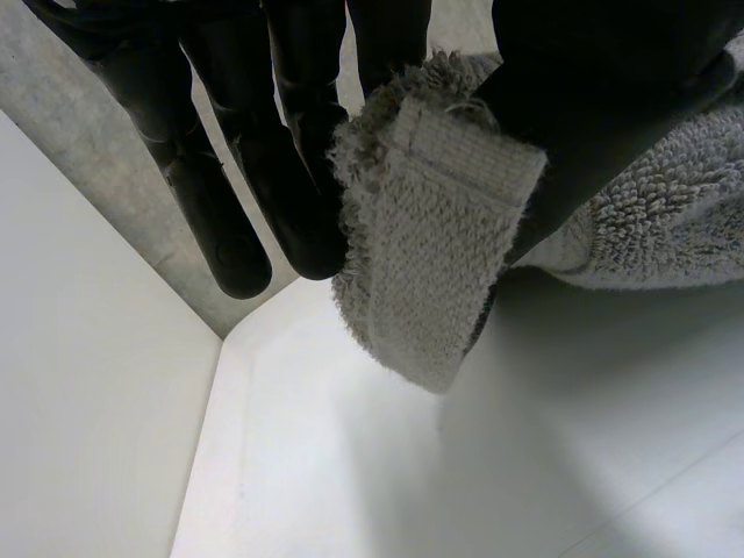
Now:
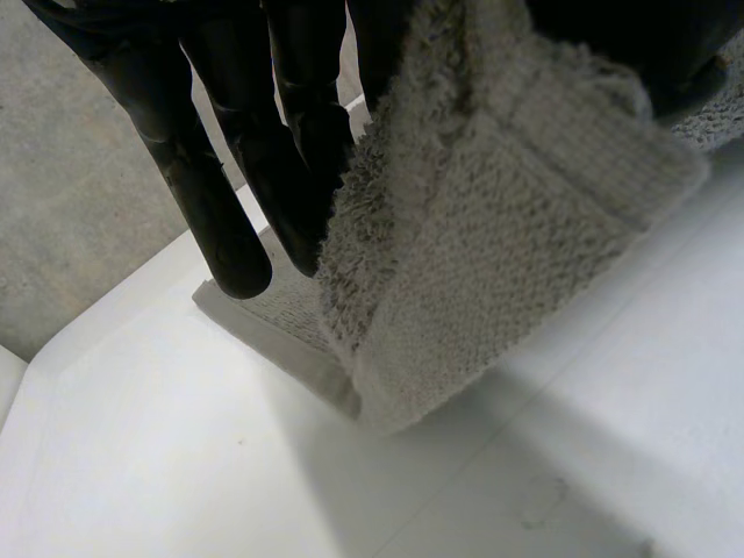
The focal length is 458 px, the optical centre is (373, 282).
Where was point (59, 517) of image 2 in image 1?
[277, 466]
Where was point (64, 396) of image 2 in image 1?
[262, 371]
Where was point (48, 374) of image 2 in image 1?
[243, 351]
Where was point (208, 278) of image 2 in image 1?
hidden
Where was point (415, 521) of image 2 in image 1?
[626, 515]
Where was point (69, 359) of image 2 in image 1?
[260, 341]
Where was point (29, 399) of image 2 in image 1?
[230, 370]
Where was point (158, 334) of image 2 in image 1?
[343, 327]
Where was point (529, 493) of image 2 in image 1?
out of view
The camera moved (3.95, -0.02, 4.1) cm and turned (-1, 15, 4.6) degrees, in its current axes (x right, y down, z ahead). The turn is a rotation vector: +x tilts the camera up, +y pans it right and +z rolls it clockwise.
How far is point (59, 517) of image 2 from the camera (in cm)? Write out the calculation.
Same point in image 1: (277, 466)
Lens distortion: small
With the camera's turn undone = (277, 466) rotated by (1, -15, -4.6) degrees = (160, 486)
Shift in x = 160 - 59 = 101 px
Pixels from centre = 160 - 373 = -213 px
Depth = (focal length × move right - pixels from centre × move ahead) / shift = (458 × 3.95 - (-213) × 4.1) / 101 = (1809.1 - (-873.3)) / 101 = 2682.4 / 101 = 26.6 cm
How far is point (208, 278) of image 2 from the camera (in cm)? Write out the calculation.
Same point in image 1: hidden, so can't triangulate
Depth by eye ≈ 41.0 cm
